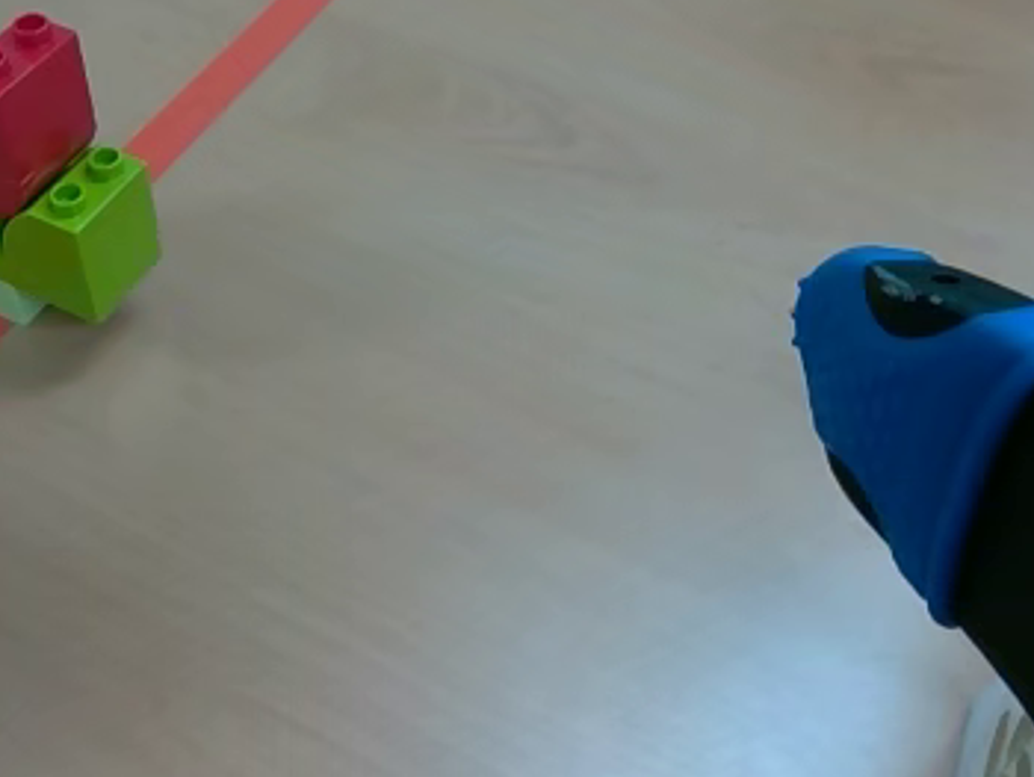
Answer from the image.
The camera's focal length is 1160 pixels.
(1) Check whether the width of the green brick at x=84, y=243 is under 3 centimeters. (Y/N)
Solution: N
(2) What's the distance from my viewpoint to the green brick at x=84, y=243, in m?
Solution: Its depth is about 0.313 meters.
